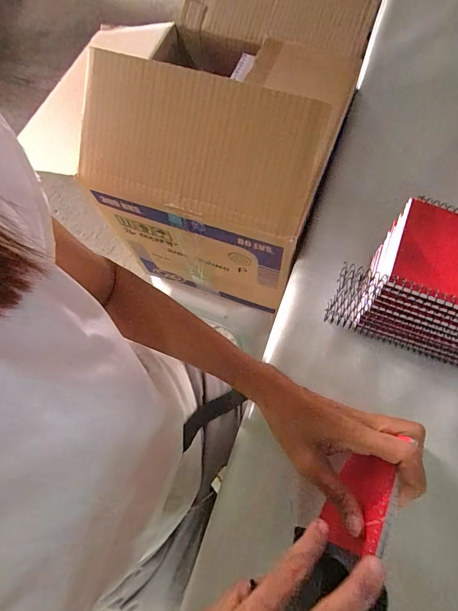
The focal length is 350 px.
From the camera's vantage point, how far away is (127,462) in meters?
0.273

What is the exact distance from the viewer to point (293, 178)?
14.10 inches

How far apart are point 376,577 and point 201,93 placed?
0.416 metres

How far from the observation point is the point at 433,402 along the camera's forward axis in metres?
0.351

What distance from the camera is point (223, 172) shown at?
37.7 centimetres

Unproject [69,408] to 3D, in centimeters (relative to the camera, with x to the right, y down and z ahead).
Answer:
(-9.4, 6.0, 21.8)

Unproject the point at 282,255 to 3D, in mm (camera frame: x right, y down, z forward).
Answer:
(64, -62, 410)

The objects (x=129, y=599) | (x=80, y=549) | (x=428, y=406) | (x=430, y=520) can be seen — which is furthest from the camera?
(x=129, y=599)

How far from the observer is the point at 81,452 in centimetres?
22.9

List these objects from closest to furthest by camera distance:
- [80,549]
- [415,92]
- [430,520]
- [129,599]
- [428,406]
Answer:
[80,549] → [430,520] → [428,406] → [129,599] → [415,92]

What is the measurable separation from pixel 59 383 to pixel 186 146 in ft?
0.915

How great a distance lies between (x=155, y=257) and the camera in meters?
0.575

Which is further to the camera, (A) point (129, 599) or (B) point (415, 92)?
(B) point (415, 92)

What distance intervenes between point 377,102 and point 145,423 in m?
0.532

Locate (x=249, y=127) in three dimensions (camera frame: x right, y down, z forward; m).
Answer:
(0.022, -0.185, 0.349)

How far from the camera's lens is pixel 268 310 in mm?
616

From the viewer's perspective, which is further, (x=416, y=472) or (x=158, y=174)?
(x=158, y=174)

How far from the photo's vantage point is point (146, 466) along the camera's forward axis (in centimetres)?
29.9

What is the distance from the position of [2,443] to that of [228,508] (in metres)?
0.219

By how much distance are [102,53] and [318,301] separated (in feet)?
1.148

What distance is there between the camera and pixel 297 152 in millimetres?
347

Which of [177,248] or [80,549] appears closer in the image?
[80,549]

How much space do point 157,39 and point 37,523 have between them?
64.5 centimetres
